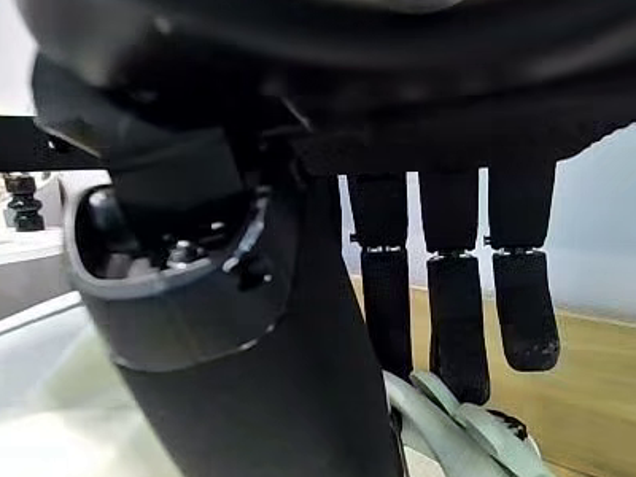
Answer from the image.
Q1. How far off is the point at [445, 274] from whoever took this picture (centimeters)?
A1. That's 14.8 centimeters.

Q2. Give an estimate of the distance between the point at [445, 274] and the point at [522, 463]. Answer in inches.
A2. Best guess: 2.4 inches.

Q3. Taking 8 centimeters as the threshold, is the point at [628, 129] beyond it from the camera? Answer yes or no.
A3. Yes

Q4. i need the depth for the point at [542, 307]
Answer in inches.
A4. Maybe 5.0 inches.

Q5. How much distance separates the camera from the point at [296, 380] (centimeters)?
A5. The depth is 6.4 centimeters.

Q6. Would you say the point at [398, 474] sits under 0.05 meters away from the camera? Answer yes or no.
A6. No

